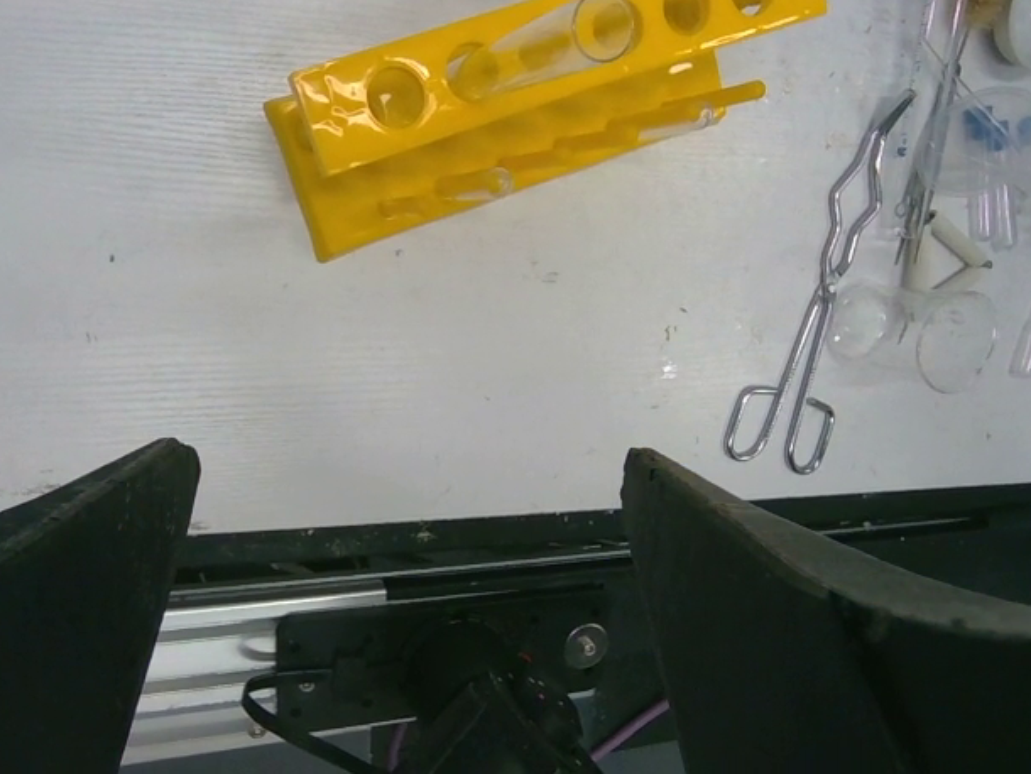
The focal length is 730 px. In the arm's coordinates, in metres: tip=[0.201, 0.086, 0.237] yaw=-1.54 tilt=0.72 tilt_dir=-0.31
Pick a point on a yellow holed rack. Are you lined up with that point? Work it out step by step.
Yellow holed rack: at (436, 122)
Where the gripper would land, going straight down: (296, 314)
Offset right in the picture ~ 0.047 m
Offset up in the picture ~ 0.084 m
Picture right, in the arm's axes = (cos(yaw), sin(yaw)) = (cos(-1.54), sin(-1.54)) = (0.031, -1.000)
Picture up, in the arm's axes = (-sin(yaw), cos(yaw)) = (1.000, 0.031)
Move = offset right * picture right + offset up * picture up = 0.047 * (0.031, -1.000) + 0.084 * (1.000, 0.031) = (0.085, -0.044) m
Target = tip + move = (0.201, 0.086) + (0.085, -0.044) = (0.286, 0.042) m
Length of the move = sqrt(0.085**2 + (-0.044)**2) = 0.096 m
Lined up (within 0.02 m)? 0.096 >= 0.02, so no
